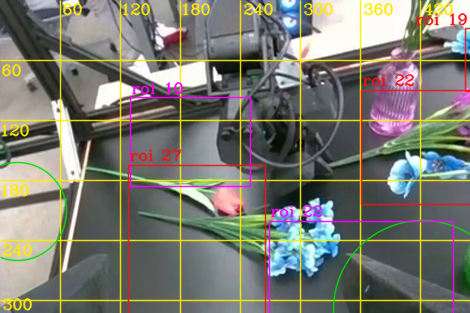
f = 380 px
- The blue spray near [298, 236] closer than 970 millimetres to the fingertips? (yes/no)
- yes
